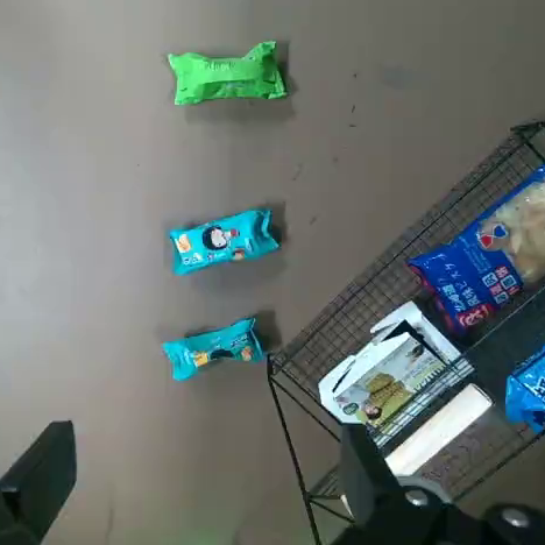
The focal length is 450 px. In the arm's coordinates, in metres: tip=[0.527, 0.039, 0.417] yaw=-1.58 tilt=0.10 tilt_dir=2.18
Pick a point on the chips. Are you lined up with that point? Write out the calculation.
Chips: pixel (223, 241)
Going straight down, the gripper lands at: (257, 259)
Offset right in the picture ≈ -0.040 m
Offset up in the picture ≈ 0.021 m
Picture right, in the arm's axes = (cos(yaw), sin(yaw)) = (cos(-1.58), sin(-1.58)) = (-0.009, -1.000)
Picture up, in the arm's axes = (-sin(yaw), cos(yaw)) = (1.000, -0.009)
Move = offset right × picture right + offset up × picture up = -0.040 × (-0.009, -1.000) + 0.021 × (1.000, -0.009) = (0.021, 0.040) m
New position = tip + move = (0.527, 0.039) + (0.021, 0.040) = (0.548, 0.079) m
Distance to move = √(0.021² + 0.040²) = 0.045 m
Lined up (within 0.02 m)? 0.045 ≥ 0.02, so no
